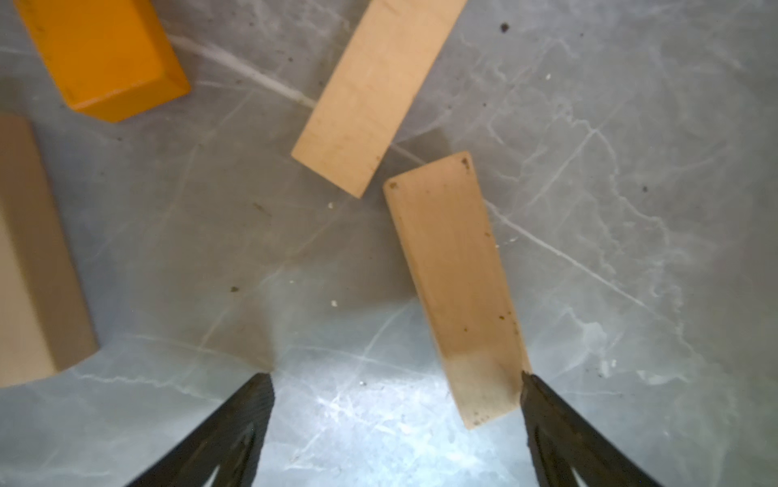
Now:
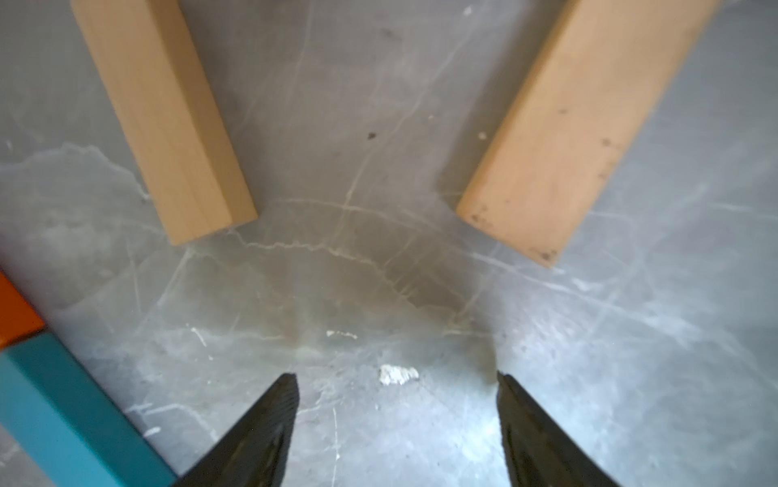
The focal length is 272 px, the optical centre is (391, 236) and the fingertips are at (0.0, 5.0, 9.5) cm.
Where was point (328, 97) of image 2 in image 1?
[193, 248]
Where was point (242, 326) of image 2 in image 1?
[59, 461]
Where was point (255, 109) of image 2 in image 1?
[111, 246]
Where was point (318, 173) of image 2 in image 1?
[175, 314]
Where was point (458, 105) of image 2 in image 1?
[316, 276]
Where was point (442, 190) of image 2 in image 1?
[295, 343]
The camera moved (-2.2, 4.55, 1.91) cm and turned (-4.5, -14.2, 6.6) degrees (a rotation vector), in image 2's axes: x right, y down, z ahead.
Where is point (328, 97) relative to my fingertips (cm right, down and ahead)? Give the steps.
In image 1: (193, 248)
Lens distortion: small
Without the rotation = (193, 248) rotated by (4.5, 14.2, -6.6) degrees = (283, 243)
Shift in y = 243 − 97 = 146 px
Pixels from centre = 243 − 236 = 7 px
Depth = (focal length × move down − pixels from centre × move ahead) ÷ shift = (272 × 4.55 − 7 × 1.91) ÷ 146 = (1237.6 − 13.37) ÷ 146 = 1224.23 ÷ 146 = 8.4 cm
Right of the camera ≈ -2.0 cm
Down from the camera ≈ -4.0 cm
Offset = (right, down, depth) − fingertips = (-2.0, -4.0, 8.4) − (0.0, 5.0, 9.5) = (-2.0, -9.0, -1.1) cm
Would closing now pinch that exact spot? no
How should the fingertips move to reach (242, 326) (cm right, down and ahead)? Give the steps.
In image 1: (59, 461)
Lens distortion: small
Without the rotation = (59, 461) rotated by (4.5, 14.2, -6.6) degrees = (220, 412)
Shift in y = 412 − 326 = 86 px
Pixels from centre = 412 − 236 = 176 px
Depth = (focal length × move down − pixels from centre × move ahead) ÷ shift = (272 × 4.55 − 176 × 1.91) ÷ 86 = (1237.6 − 336.16) ÷ 86 = 901.44 ÷ 86 = 10.5 cm
Right of the camera ≈ -5.8 cm
Down from the camera ≈ 3.2 cm
Offset = (right, down, depth) − fingertips = (-5.8, 3.2, 10.5) − (0.0, 5.0, 9.5) = (-5.8, -1.8, 1.0) cm
Would closing now pinch that exact spot? no
